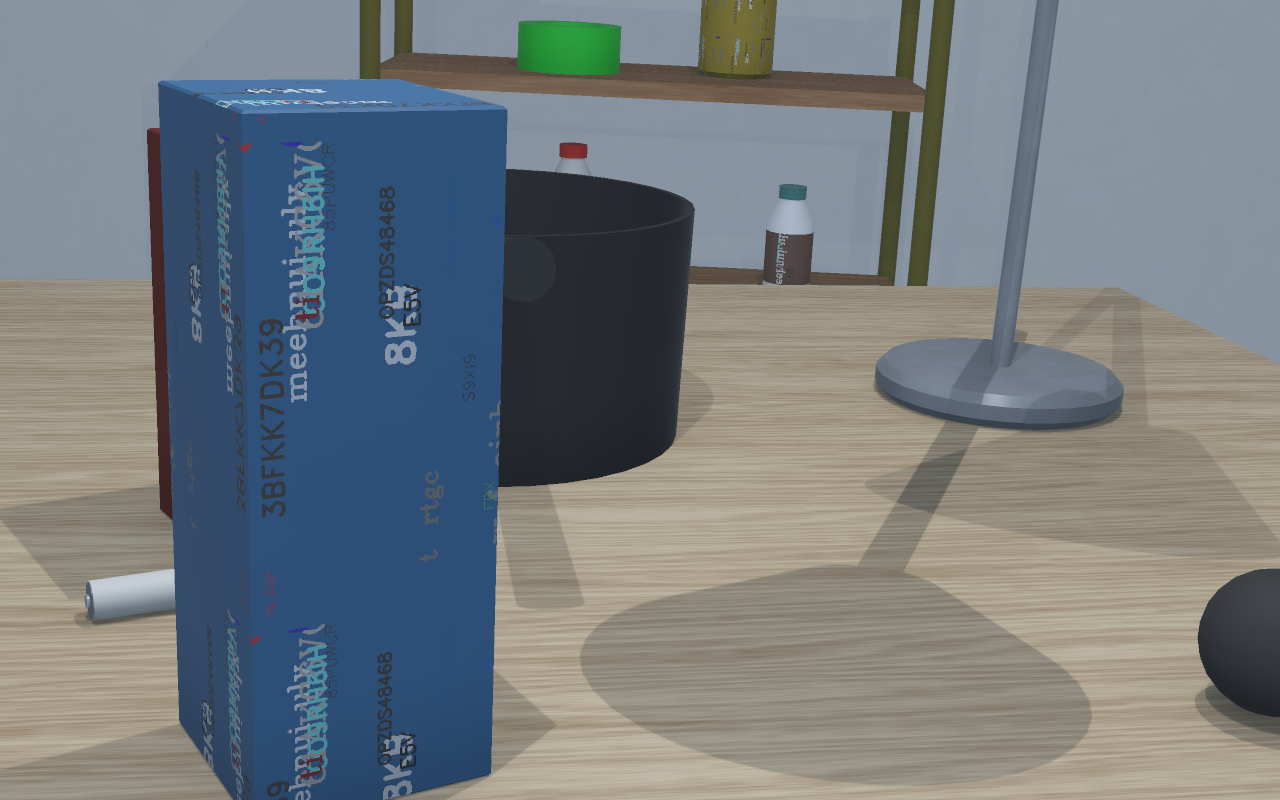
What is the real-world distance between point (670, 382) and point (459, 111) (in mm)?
374

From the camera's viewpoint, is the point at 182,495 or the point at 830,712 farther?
the point at 830,712

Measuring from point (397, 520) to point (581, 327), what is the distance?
0.290 m

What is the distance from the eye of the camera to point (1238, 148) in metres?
3.220

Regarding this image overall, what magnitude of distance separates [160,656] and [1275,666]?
14.51 inches

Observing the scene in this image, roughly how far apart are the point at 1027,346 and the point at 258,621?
63.4 cm

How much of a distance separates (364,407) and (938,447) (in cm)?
45.3

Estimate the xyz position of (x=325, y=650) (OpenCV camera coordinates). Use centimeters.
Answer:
(-8.6, 6.9, 45.1)

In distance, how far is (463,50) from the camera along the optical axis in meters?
3.188

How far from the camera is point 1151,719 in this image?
54.9cm

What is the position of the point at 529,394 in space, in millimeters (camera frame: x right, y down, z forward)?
(-49, -2, 731)

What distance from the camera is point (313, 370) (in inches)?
16.84

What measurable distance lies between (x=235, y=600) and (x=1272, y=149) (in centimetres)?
313.0

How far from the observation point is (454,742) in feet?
1.580

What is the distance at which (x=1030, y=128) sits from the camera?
911 mm

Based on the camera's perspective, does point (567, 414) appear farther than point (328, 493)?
Yes

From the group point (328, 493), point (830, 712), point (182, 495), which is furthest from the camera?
point (830, 712)

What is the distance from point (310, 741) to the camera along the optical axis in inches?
17.96

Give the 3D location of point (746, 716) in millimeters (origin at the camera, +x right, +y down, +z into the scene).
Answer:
(35, 103, 537)

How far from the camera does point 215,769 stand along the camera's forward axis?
483mm

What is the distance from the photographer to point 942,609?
63.0cm

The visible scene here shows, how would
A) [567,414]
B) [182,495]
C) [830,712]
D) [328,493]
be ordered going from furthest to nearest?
[567,414] > [830,712] > [182,495] > [328,493]

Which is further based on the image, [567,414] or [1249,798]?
[567,414]
